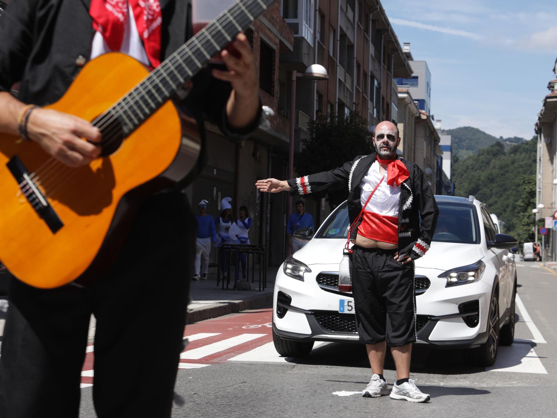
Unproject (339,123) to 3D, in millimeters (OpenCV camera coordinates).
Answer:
(2060, -2883, 27898)

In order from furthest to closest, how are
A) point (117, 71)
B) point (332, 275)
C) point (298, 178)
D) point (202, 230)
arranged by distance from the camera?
point (202, 230), point (332, 275), point (298, 178), point (117, 71)

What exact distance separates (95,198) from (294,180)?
419 centimetres

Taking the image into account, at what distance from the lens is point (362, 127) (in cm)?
2867

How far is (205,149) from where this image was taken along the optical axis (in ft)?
7.13

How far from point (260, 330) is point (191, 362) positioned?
3117 mm

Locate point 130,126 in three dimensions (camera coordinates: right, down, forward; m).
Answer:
(-0.37, -0.21, 2.06)

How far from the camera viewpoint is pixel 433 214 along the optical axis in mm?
6188

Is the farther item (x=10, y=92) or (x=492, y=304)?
(x=492, y=304)

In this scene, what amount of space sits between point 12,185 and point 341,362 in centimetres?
613

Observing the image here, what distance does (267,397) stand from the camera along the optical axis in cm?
594

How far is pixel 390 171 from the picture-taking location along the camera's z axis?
20.2ft

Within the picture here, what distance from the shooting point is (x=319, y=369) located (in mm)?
7423

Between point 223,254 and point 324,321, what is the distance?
9463 millimetres

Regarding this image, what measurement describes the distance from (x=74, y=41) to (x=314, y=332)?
5608mm

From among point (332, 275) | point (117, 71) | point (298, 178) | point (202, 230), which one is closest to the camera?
point (117, 71)

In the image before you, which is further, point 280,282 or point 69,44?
point 280,282

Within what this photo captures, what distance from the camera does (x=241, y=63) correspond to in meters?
2.10

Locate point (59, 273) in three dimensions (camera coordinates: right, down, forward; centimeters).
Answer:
(-54, 16, 204)

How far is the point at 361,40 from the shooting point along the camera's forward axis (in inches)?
1730

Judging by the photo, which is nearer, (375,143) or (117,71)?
(117,71)

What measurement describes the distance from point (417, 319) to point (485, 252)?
1248 mm

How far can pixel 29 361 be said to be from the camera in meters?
2.03
